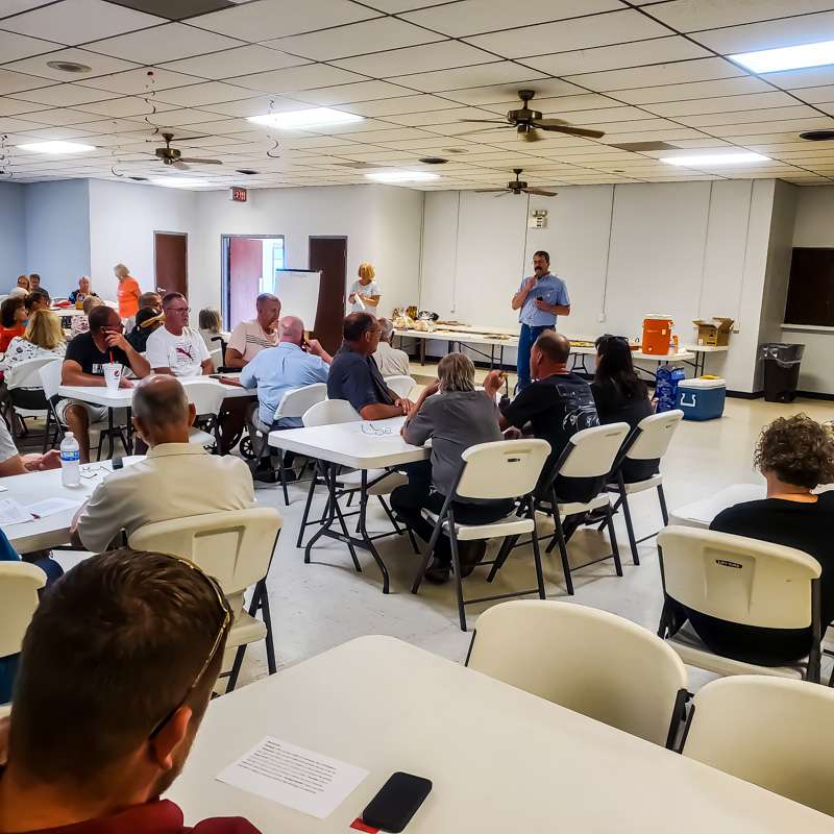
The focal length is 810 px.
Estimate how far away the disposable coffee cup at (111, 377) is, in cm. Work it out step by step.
Edges: (112, 362), (112, 389)
True span ≈ 18.5 cm
Apparent span = 389 - 362 = 27 px
Depth = focal length × true span / apparent span = 810 × 18.5 / 27 = 555.0 cm
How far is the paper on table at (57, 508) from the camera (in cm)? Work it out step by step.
Edges: (28, 511), (81, 503)
True span ≈ 18.9 cm
Apparent span = √((81 - 28)² + (511 - 503)²) = 54 px
Depth = focal length × true span / apparent span = 810 × 18.9 / 54 = 283.5 cm
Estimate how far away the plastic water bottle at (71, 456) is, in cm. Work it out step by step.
Edges: (69, 431), (70, 488)
True span ≈ 21.4 cm
Apparent span = √((70 - 69)² + (488 - 431)²) = 57 px
Depth = focal length × true span / apparent span = 810 × 21.4 / 57 = 304.1 cm
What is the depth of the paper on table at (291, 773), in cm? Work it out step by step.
Edges: (217, 777), (367, 773)
True span ≈ 25.1 cm
Apparent span = √((367 - 217)² + (777 - 773)²) = 150 px
Depth = focal length × true span / apparent span = 810 × 25.1 / 150 = 135.5 cm
